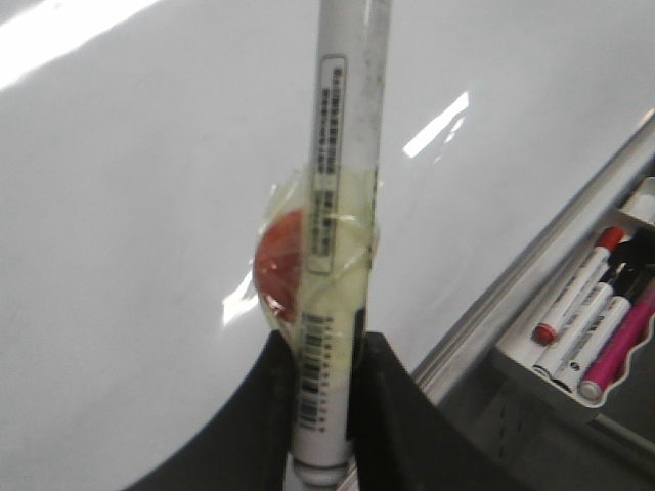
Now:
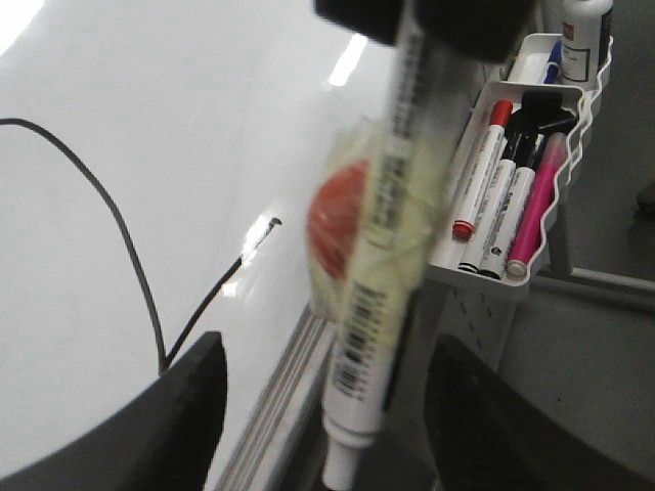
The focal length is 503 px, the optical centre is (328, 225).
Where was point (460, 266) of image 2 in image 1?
[534, 367]
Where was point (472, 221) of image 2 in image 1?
[557, 329]
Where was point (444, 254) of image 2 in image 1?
[520, 350]
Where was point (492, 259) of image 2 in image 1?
[568, 372]
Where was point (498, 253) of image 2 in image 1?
[576, 369]
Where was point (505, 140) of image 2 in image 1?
[607, 265]
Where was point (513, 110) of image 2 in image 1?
[622, 240]
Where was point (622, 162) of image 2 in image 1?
out of view
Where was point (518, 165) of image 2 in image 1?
[616, 292]
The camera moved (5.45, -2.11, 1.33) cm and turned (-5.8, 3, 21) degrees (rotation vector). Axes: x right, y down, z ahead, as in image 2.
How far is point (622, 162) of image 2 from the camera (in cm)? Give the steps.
Match in image 1: out of view, so can't triangulate
Depth ≈ 111.9 cm
